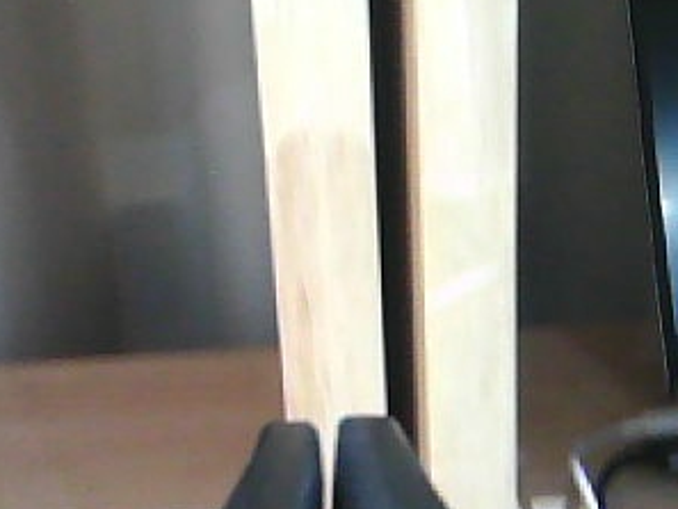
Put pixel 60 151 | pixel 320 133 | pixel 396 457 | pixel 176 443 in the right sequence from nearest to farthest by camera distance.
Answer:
pixel 396 457 < pixel 320 133 < pixel 176 443 < pixel 60 151

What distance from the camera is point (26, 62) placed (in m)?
0.557

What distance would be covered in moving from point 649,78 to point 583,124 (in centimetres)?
10.5

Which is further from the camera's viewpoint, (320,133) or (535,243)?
(535,243)

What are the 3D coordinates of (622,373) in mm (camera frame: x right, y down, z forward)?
(128, 54, 516)

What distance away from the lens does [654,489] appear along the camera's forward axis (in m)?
0.439

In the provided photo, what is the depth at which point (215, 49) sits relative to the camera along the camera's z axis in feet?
1.872

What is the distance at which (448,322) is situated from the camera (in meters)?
0.204

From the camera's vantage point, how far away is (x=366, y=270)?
7.92 inches

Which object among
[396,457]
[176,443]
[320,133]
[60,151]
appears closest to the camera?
[396,457]

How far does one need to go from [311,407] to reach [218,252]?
40.4 centimetres

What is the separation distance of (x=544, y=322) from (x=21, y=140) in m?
0.283

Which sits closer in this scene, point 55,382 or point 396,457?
point 396,457

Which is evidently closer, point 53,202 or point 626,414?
point 626,414

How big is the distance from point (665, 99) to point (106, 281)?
308 mm

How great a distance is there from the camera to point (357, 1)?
7.24 inches

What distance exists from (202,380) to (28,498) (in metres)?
0.110

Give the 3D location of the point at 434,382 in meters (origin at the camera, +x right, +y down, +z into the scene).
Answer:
(0.018, 0.024, 0.208)

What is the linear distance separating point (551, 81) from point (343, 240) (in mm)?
378

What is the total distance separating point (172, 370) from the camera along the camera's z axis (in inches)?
21.41

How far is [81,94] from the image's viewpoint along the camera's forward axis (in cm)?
57.0

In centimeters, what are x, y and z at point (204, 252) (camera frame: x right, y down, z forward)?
(-7.3, -0.1, 60.4)

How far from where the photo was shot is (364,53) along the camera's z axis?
7.35 inches
